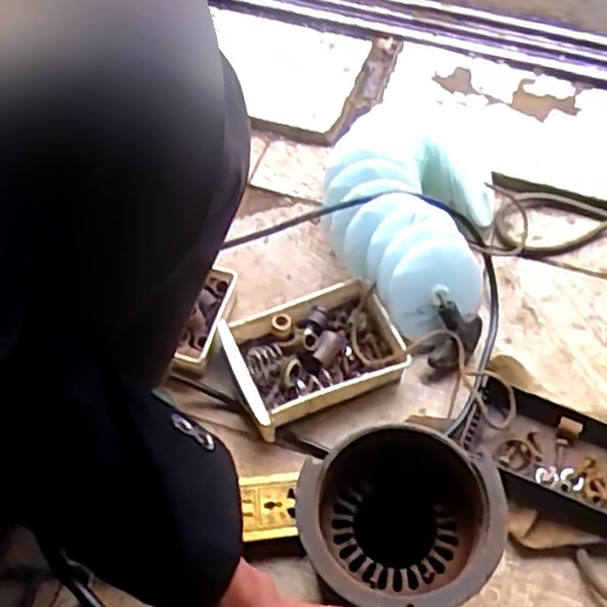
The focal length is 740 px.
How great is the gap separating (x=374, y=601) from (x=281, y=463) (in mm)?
249

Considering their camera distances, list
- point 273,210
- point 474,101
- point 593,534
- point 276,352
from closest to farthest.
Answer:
point 593,534
point 276,352
point 273,210
point 474,101

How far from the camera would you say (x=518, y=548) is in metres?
0.69

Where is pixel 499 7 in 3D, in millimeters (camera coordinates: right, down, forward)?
(278, -420, 1061)

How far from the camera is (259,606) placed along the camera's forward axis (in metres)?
0.46

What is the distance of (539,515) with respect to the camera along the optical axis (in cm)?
69.0

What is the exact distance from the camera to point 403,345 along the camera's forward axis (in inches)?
30.44

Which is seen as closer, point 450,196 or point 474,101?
point 450,196

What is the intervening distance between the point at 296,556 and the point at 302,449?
0.10 metres

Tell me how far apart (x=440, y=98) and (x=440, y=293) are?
0.35 meters

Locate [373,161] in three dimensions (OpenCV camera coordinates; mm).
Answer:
(77, -156, 822)

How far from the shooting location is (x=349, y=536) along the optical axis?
1.881 feet

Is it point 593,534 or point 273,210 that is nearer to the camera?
point 593,534

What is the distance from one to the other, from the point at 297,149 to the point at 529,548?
1.793 feet

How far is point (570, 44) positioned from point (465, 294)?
45.4 cm

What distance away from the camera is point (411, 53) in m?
1.03

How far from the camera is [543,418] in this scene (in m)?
0.73

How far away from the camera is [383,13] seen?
1.07 m

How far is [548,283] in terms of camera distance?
2.782ft

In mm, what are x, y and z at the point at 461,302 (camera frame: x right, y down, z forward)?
(165, -1, 777)

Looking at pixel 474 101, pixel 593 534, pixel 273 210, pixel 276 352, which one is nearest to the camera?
pixel 593 534

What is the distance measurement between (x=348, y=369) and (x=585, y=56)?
561 millimetres

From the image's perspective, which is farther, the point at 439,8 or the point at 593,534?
the point at 439,8
